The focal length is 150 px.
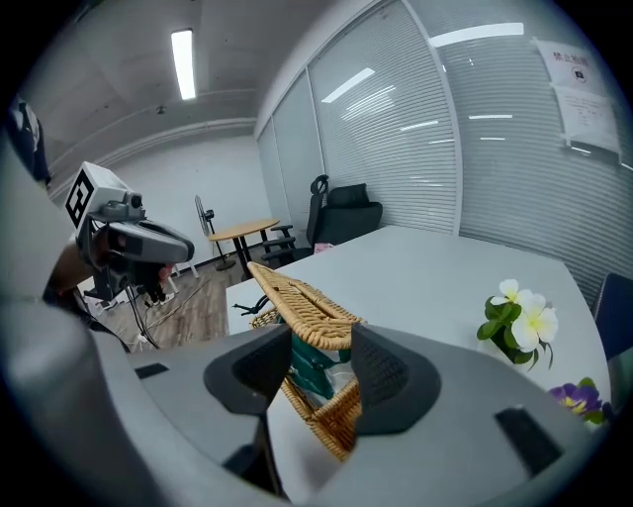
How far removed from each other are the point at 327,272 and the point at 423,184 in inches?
28.21

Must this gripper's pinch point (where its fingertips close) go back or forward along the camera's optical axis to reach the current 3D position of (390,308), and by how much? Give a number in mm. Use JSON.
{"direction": "forward", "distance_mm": 205}

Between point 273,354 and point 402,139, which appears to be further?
point 402,139

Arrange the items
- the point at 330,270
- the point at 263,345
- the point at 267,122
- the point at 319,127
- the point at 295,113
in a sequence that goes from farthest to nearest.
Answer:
the point at 267,122, the point at 295,113, the point at 319,127, the point at 330,270, the point at 263,345

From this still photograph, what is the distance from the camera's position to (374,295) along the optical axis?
36.3 centimetres

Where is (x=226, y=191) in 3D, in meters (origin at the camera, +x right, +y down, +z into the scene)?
(-1.888, -1.241, 2.647)

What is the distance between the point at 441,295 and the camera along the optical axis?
304mm

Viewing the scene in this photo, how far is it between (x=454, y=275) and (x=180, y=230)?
12.498 ft

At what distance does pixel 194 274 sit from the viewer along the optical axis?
2.223m

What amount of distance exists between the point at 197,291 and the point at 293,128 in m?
2.585

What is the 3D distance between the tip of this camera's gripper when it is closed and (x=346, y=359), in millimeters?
106

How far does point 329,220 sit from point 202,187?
115.18 inches

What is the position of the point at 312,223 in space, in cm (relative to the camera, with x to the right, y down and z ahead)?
(-6.7, -25.7, 130.0)

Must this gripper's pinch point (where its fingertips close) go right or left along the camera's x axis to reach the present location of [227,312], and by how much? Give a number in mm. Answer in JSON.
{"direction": "left", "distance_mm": 253}

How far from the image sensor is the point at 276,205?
8.867 ft

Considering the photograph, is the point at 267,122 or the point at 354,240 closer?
the point at 354,240

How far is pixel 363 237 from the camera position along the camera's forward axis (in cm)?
78.4

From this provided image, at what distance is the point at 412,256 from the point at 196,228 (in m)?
3.511

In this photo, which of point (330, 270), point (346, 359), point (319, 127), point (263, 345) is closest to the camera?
point (263, 345)

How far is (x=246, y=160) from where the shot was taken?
266.6 cm

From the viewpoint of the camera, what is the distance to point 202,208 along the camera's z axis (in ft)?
7.574

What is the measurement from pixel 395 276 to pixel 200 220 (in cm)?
319.7

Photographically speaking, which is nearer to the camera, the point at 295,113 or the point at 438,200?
the point at 438,200

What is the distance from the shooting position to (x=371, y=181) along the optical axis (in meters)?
0.954

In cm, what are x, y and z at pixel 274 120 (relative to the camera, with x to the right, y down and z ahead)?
(-67.0, -196.1, 174.4)

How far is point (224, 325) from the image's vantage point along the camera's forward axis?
1233 millimetres

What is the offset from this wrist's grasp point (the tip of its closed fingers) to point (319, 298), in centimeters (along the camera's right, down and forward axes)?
(0.7, 1.8, 11.9)
